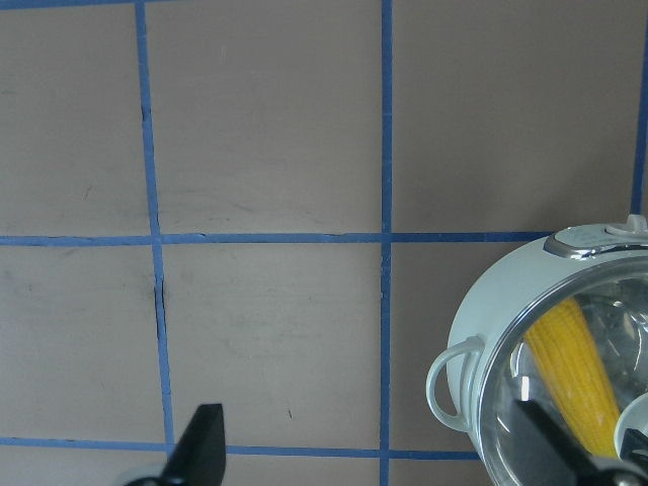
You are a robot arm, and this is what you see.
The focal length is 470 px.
fingertips to the corn at pixel <561, 343> along approach axis ... 8 inches
the lid at pixel <565, 382> lateral offset from the jaws ... right 7 inches
forward gap from the fingertips along the gripper's pointing direction to the lid at pixel <565, 382> ... 9 inches
left/right shift for the corn at pixel <561, 343> ... right 7 inches
